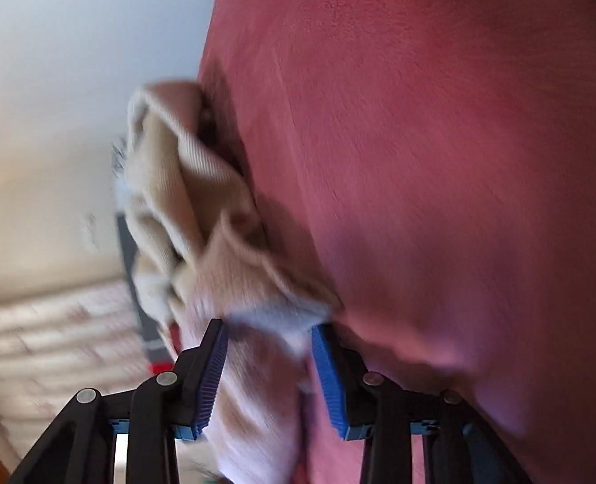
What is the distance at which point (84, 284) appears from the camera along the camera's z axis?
4.992 ft

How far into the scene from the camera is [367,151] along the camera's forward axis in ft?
0.282

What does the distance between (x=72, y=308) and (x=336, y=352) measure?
2.148m

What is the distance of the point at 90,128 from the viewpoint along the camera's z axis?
1.240 m

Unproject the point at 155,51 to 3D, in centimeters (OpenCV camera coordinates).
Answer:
(-60.4, -86.6, 88.2)

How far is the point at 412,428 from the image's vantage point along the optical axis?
0.060m

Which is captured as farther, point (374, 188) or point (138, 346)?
point (138, 346)

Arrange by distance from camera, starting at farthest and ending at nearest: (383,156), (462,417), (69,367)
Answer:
1. (69,367)
2. (383,156)
3. (462,417)

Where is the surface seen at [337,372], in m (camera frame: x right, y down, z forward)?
(0.014, 0.042, 0.082)

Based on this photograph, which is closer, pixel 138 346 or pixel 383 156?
pixel 383 156

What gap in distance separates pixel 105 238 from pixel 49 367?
118.0 centimetres

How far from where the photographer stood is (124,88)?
1.049 m

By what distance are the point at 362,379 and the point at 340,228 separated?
0.055 metres

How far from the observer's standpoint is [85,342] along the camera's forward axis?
145.9 cm

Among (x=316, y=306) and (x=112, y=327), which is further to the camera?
(x=112, y=327)

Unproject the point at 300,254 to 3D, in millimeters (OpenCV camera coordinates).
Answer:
(1, 6, 130)

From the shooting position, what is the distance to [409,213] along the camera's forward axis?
3.03 inches

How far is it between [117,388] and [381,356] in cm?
226.5

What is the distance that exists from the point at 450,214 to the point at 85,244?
214.7 centimetres

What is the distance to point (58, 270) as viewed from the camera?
143.1cm

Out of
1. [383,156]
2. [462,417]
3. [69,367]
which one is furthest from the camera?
[69,367]

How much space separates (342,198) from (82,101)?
1.595m

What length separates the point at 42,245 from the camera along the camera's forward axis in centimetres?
137.8
